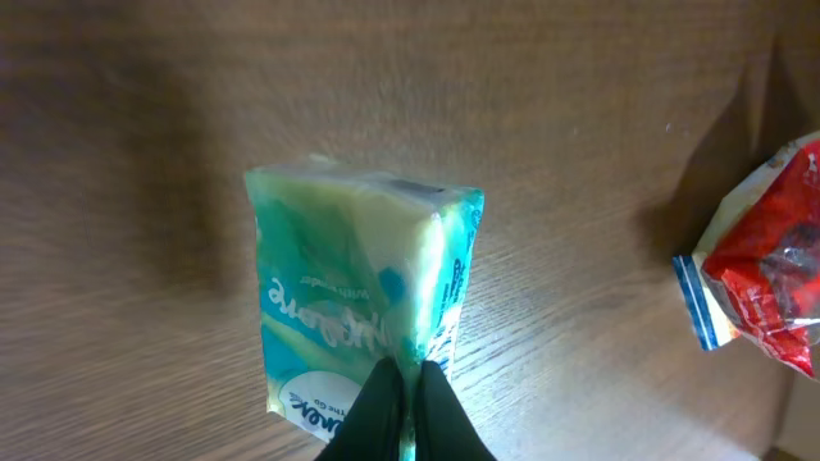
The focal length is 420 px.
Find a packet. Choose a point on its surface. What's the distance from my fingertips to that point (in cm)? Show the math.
Where the fingertips would meet: at (405, 382), depth ≈ 9.5 cm
Packet: at (365, 232), depth ≈ 8.1 cm
Ahead = object depth − fingertip depth = 8.1 − 9.5 = -1.4 cm
Right of the fingertips ≈ -0.8 cm
Down from the fingertips ≈ -3.4 cm
Straight-line distance = √(ahead² + right² + down²) = √((-1.4)² + (-0.8)² + (-3.4)²) = 3.8 cm
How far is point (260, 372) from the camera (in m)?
0.160
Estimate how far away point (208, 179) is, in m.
0.136
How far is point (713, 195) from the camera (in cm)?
32.3
